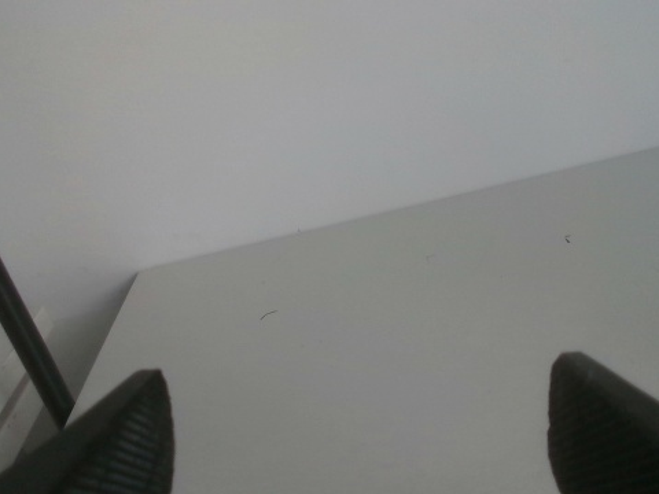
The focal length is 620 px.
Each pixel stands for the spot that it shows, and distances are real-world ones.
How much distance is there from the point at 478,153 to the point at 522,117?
54mm

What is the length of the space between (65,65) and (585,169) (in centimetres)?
50.4

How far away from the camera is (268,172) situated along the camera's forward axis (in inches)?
24.36

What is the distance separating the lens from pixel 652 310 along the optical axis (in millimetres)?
392

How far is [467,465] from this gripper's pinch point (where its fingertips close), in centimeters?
22.3

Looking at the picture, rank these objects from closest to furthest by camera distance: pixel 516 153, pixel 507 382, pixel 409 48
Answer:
pixel 507 382
pixel 409 48
pixel 516 153

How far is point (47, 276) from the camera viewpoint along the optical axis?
658 millimetres

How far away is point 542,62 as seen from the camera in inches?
22.92

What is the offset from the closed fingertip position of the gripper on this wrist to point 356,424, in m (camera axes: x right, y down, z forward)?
(0.008, 0.075, 0.245)

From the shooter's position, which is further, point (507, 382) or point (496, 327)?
point (496, 327)

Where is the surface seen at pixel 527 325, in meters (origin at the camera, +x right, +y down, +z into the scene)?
(0.132, 0.053, 0.410)

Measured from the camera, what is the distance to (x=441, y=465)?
320 millimetres

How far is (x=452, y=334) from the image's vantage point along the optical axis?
1.383 feet

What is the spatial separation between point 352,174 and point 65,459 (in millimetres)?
552

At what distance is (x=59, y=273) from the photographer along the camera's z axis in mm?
657

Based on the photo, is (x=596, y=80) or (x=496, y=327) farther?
(x=596, y=80)

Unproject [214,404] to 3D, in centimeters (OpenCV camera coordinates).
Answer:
(-7.6, 10.4, 41.6)

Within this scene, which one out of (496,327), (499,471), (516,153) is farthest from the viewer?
(516,153)

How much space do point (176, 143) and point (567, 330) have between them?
39.4cm

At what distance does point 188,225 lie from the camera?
64.1 cm

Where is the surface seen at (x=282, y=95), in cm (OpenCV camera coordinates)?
(-4.4, -14.2, 58.6)

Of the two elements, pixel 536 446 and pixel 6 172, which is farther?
pixel 6 172

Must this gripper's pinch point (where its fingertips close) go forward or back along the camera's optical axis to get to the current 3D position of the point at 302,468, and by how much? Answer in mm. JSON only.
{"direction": "forward", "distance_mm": 225}

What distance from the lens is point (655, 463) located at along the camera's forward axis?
0.265 ft

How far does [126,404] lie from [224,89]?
515 millimetres

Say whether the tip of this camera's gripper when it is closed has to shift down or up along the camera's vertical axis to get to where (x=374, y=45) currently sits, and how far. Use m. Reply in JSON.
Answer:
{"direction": "up", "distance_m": 0.213}

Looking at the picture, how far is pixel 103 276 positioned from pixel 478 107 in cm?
42.0
